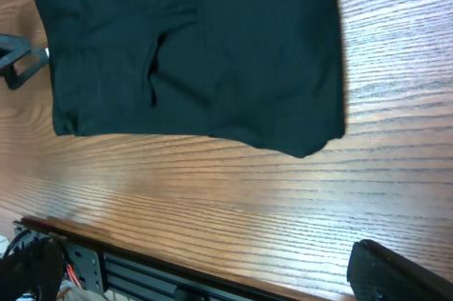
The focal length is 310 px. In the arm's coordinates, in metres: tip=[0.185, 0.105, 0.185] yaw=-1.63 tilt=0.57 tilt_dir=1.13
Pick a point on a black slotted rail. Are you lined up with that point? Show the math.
Black slotted rail: at (178, 274)
Where the gripper would land: (324, 141)
Offset right in the picture ≈ -0.146 m
Offset up in the picture ≈ -0.178 m
Picture right, in the arm's axes = (cos(yaw), sin(yaw)) = (cos(-1.63), sin(-1.63)) = (-0.059, -0.998)
Picture up, in the arm's axes = (-sin(yaw), cos(yaw)) = (0.998, -0.059)
Move = offset right × picture right + offset up × picture up = -0.146 × (-0.059, -0.998) + (-0.178) × (0.998, -0.059) = (-0.169, 0.156) m
Goal = tip + move = (0.185, 0.105) + (-0.169, 0.156) = (0.016, 0.261) m
Length of the move = √((-0.169)² + 0.156²) = 0.230 m
Lined up (within 0.02 m)? 0.230 ≥ 0.02, so no
